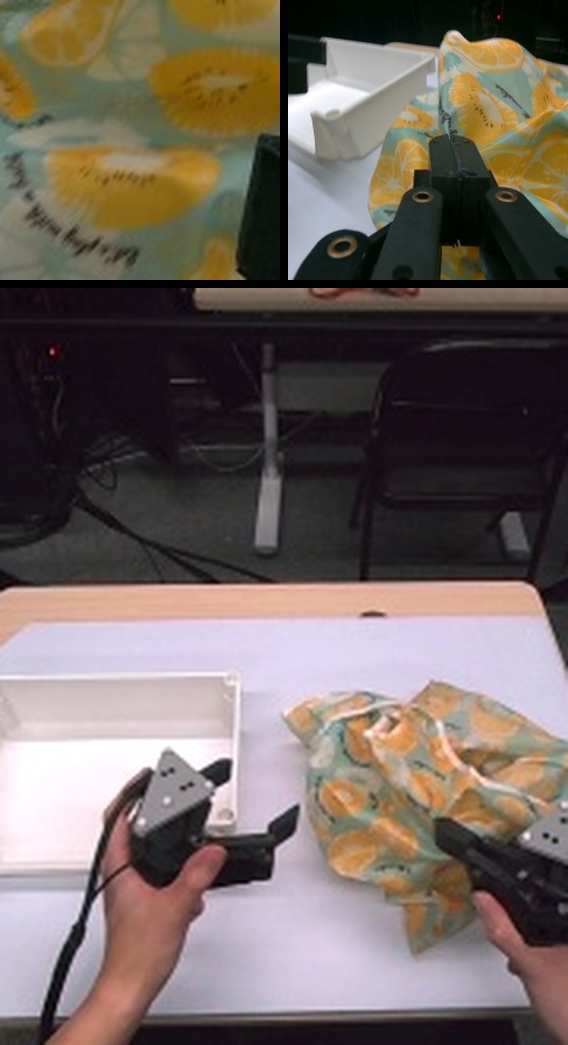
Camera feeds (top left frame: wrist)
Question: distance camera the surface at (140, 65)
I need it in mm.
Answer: Approximately 197 millimetres.

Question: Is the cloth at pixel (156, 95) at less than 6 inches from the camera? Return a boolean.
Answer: False

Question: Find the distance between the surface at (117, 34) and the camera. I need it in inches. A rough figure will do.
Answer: Approximately 8 inches.

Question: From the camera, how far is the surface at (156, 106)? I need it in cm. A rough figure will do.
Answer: Approximately 20 centimetres.

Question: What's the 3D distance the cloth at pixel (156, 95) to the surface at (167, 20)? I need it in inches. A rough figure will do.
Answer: Approximately 1 inch.

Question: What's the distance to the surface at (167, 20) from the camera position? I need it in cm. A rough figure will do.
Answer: Approximately 19 centimetres.

